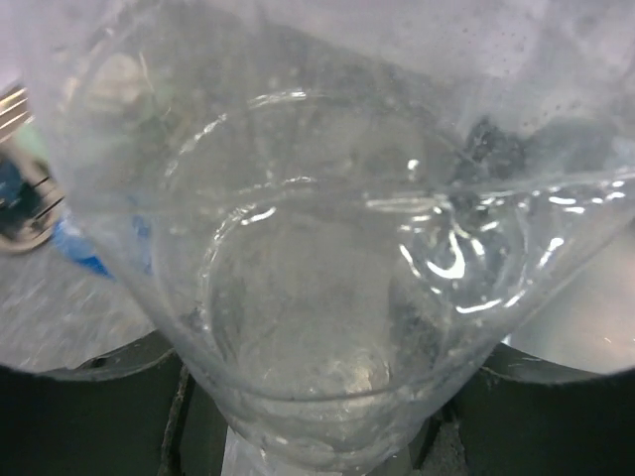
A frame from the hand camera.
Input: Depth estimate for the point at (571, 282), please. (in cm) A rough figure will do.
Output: Depth: 55 cm.
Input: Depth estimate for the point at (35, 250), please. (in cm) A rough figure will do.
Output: Depth: 49 cm.
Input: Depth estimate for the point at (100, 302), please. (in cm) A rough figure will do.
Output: Depth: 46 cm.
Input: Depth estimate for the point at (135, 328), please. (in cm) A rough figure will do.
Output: Depth: 45 cm.
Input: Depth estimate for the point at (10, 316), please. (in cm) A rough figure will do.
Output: Depth: 44 cm.
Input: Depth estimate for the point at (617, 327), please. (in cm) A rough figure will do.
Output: Depth: 52 cm.
